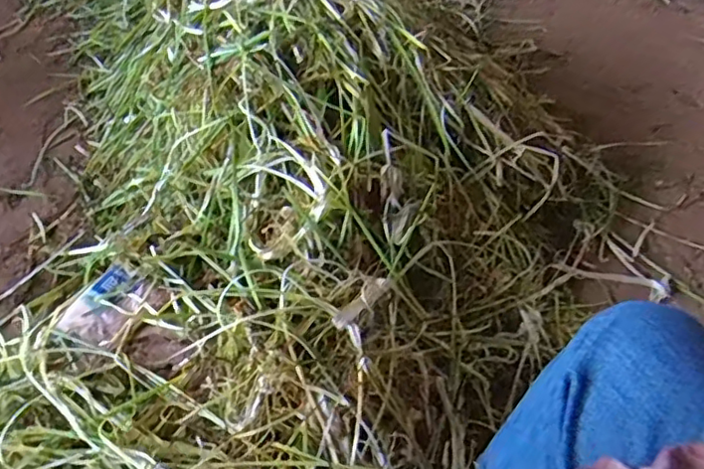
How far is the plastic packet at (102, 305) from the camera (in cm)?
78.3
